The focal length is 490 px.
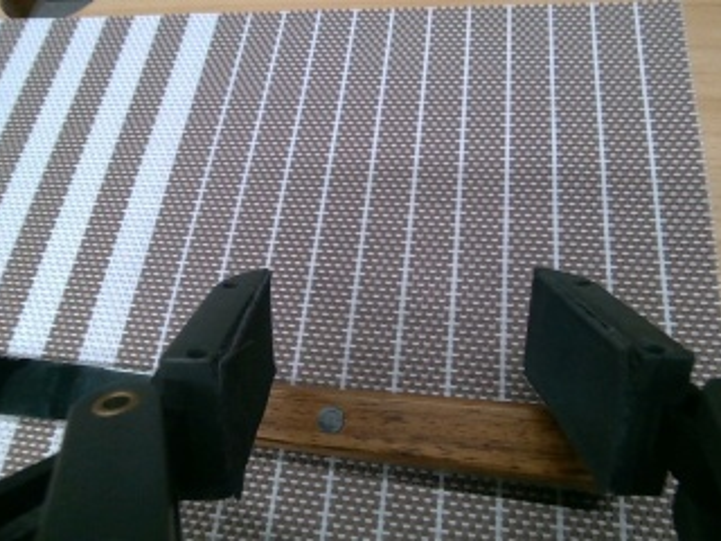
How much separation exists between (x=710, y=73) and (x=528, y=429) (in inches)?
4.88

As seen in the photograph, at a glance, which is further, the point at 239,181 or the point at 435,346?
the point at 239,181

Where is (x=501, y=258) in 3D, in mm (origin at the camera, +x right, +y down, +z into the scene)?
(37, -3, 129)

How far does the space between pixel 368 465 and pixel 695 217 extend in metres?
0.104

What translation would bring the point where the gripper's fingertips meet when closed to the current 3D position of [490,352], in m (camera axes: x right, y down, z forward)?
(0.023, 0.014, 0.008)

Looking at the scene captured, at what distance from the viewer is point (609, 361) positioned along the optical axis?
7.0 cm

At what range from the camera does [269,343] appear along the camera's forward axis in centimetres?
9.3

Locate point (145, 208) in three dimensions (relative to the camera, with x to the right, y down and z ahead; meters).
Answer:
(-0.066, -0.019, 0.150)

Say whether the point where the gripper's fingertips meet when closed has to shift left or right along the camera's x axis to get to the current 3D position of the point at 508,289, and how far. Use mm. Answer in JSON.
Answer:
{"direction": "right", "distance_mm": 29}

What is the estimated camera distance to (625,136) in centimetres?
13.8

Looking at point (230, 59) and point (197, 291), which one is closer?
point (197, 291)

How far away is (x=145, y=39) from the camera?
17.7cm

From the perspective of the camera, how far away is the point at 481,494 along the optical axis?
0.109 meters

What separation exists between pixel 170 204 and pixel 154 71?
0.183 ft

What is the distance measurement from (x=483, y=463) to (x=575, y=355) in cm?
3.7

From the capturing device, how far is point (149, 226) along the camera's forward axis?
14.7cm

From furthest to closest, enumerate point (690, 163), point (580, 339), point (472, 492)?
point (690, 163), point (472, 492), point (580, 339)

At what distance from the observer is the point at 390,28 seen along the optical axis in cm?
16.3

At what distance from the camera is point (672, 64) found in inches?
5.69

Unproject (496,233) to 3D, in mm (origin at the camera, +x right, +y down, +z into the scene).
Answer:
(37, -10, 132)

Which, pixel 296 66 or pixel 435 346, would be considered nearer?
pixel 435 346

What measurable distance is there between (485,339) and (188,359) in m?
0.078

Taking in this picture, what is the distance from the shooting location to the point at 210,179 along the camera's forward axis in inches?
5.92

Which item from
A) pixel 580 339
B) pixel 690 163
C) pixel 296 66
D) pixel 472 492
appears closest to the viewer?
pixel 580 339

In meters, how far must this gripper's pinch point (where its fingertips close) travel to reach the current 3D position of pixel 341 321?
0.022

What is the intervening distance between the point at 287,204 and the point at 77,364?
73 mm

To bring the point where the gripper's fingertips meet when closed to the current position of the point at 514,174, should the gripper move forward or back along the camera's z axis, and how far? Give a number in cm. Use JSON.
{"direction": "forward", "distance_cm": 2.5}
